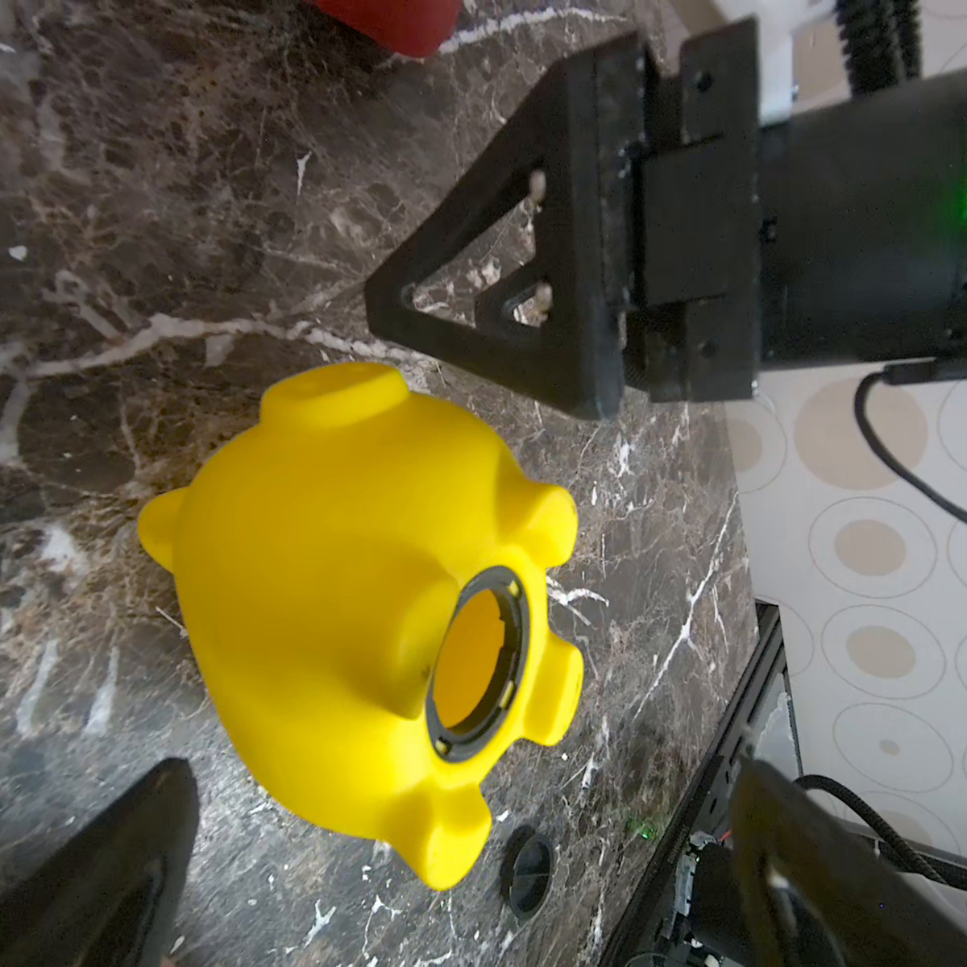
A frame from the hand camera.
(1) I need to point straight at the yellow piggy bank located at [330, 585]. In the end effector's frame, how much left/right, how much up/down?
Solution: left: 0.026 m / up: 0.023 m
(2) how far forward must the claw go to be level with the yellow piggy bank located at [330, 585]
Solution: 0.025 m
